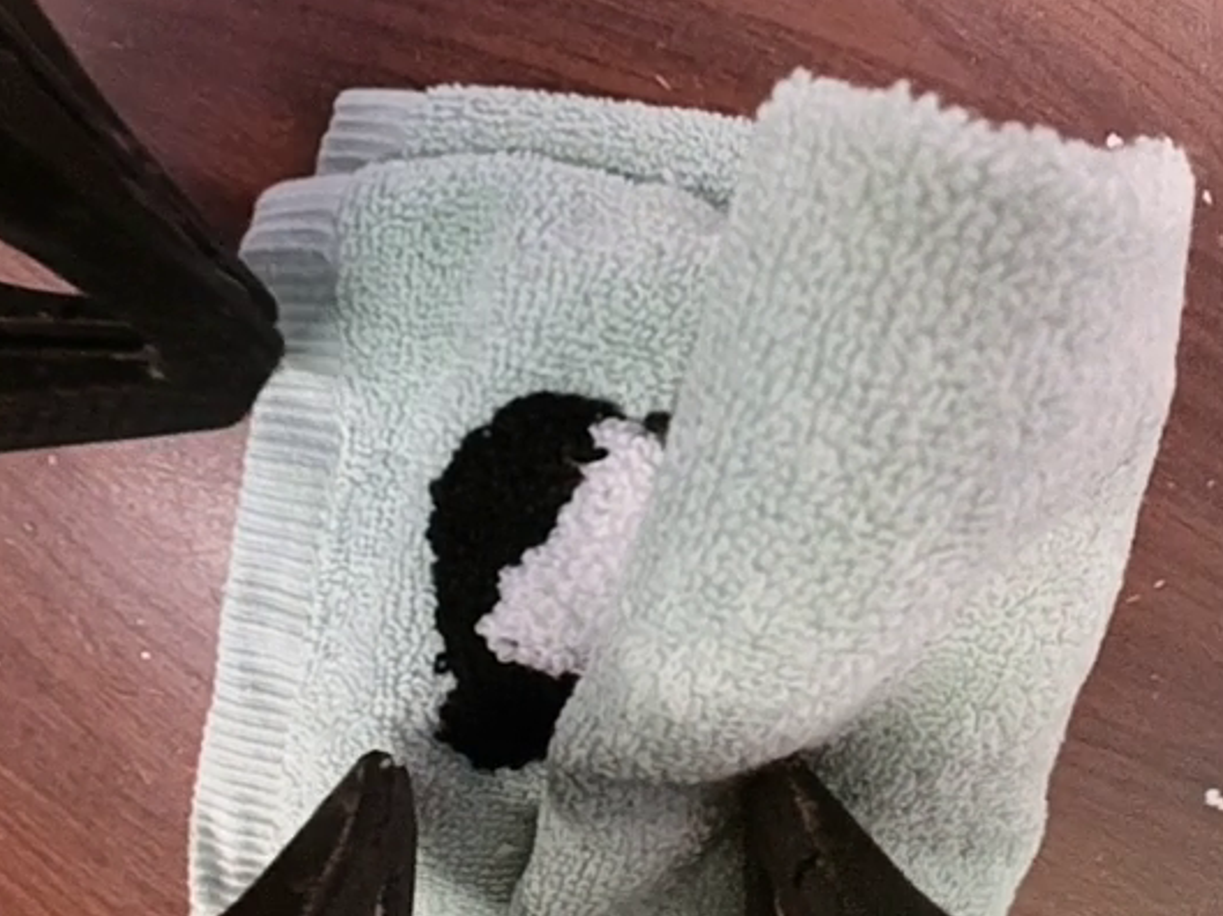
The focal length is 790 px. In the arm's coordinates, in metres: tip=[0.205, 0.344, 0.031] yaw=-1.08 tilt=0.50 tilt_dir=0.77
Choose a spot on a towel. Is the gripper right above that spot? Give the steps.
Towel: pixel (699, 449)
Going straight down, the gripper lands at: (577, 790)
Offset right in the picture ≈ 0.015 m
Offset up in the picture ≈ 0.045 m
Picture right, in the arm's axes = (cos(yaw), sin(yaw)) = (cos(-1.08), sin(-1.08)) = (0.471, -0.882)
Picture up, in the arm's axes = (-sin(yaw), cos(yaw)) = (0.882, 0.471)
Move = offset right × picture right + offset up × picture up = 0.015 × (0.471, -0.882) + 0.045 × (0.882, 0.471) = (0.047, 0.008) m
New position = tip + move = (0.205, 0.344) + (0.047, 0.008) = (0.252, 0.352) m
Distance to move = √(0.047² + 0.008²) = 0.048 m
Lined up (within 0.02 m)? 0.048 ≥ 0.02, so no
